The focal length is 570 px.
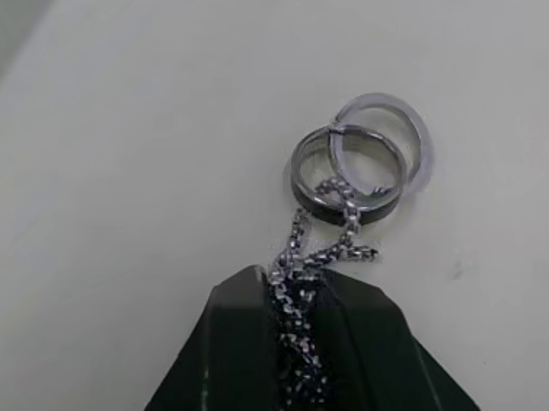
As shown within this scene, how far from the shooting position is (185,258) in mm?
106

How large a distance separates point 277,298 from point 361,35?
66mm

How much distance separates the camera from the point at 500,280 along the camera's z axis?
0.347ft

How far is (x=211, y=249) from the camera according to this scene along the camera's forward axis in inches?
4.20

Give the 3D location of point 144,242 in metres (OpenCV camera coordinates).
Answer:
(-0.025, 0.007, 0.107)

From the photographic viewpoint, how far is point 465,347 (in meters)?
0.101

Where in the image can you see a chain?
(297,303)

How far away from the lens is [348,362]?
0.229 feet

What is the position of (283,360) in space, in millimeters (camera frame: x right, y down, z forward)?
(1, 23, 82)

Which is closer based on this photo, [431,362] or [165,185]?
[431,362]

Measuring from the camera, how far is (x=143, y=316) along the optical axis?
101 millimetres

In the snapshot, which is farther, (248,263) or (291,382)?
(248,263)

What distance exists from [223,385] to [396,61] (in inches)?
3.36

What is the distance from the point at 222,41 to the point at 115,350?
0.070 metres

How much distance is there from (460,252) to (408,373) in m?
0.045

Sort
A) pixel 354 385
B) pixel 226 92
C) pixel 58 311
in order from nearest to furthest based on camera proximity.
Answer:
pixel 354 385, pixel 58 311, pixel 226 92

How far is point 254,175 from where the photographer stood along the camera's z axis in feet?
0.371

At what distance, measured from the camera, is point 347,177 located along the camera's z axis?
0.111 m
